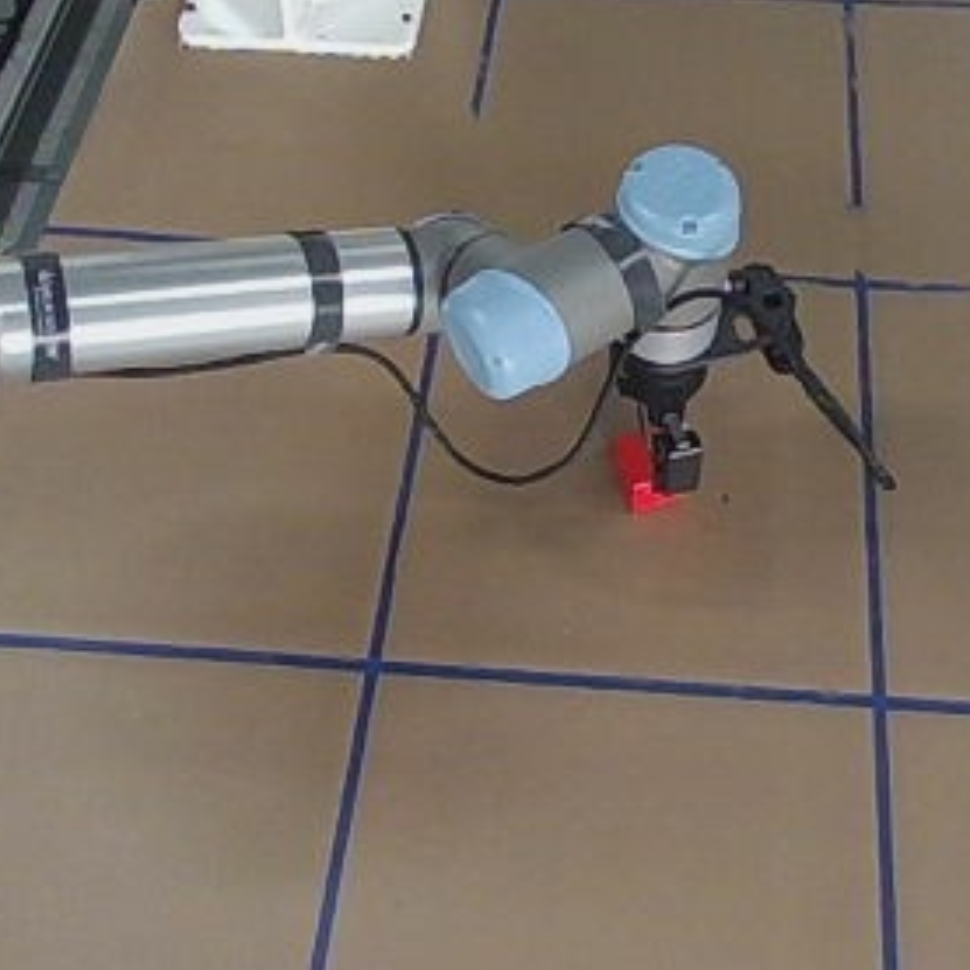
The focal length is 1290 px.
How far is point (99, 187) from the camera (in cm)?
130.4
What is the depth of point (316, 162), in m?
1.33
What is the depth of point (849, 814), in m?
0.96
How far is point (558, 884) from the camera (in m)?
0.93
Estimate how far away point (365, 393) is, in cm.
116.7
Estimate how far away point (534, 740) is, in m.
0.99
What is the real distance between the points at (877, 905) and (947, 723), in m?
0.15
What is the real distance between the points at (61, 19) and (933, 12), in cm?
182.4
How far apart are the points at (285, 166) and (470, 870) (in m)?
0.71
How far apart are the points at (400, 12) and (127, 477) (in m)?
0.60
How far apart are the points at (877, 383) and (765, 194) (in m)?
0.24
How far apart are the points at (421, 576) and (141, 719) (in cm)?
23.8
